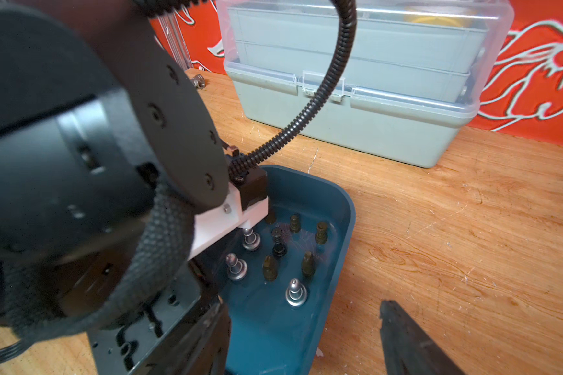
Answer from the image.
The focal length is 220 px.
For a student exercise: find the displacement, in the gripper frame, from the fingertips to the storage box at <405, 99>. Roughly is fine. right by 14 centimetres, then up by 6 centimetres, then forward by 26 centimetres
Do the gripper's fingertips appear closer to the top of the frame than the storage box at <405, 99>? no
